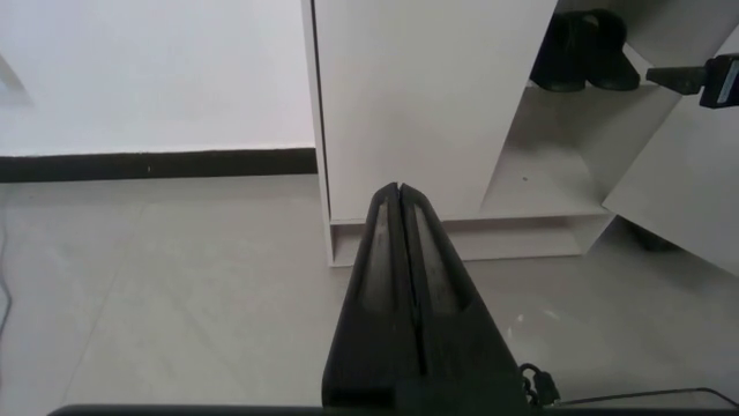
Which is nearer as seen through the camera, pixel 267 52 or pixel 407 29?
pixel 407 29

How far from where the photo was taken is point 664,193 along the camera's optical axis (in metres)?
0.539

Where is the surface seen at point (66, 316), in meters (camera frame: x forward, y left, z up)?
(0.611, 0.494, -0.169)

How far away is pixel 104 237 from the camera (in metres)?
0.700

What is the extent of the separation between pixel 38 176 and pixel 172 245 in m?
0.335

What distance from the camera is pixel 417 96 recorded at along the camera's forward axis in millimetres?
424

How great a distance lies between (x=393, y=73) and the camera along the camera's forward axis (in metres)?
0.399

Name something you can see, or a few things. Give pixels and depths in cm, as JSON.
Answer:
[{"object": "cabinet", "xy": [427, 104], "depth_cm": 43.3}]

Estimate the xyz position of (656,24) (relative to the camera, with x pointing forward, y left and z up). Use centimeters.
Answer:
(50.2, -39.3, 25.5)

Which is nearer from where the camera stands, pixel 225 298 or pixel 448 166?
pixel 448 166

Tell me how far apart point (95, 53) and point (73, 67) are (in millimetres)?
51

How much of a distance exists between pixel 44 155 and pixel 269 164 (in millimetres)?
432

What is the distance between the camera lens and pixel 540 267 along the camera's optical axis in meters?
0.714

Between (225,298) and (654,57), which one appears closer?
(654,57)

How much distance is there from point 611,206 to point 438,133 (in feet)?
1.132

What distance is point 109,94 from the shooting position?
2.145 feet

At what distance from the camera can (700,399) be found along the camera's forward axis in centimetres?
56.8

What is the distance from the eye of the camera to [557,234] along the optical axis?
74.1cm
